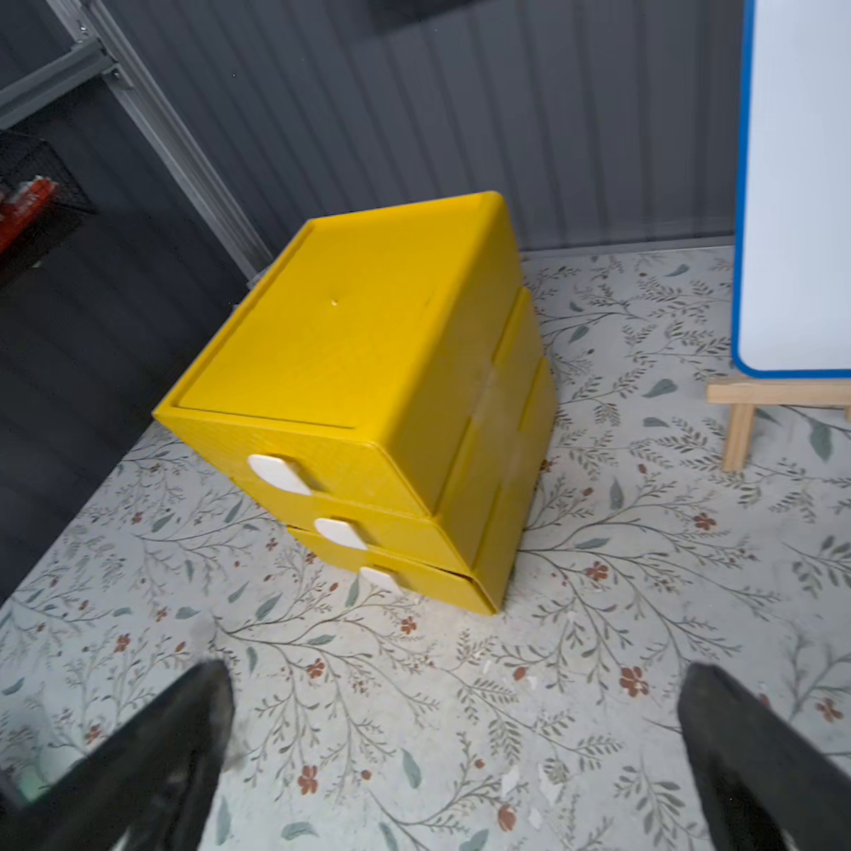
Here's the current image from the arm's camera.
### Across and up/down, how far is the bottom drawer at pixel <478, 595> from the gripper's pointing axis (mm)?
The sideways and vertical offset from the gripper's axis to the bottom drawer at pixel <478, 595> is 12 mm to the right and 181 mm down.

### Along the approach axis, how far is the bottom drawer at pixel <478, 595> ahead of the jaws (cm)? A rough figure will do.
The bottom drawer at pixel <478, 595> lies ahead of the gripper tips, along the gripper axis, by 20 cm.

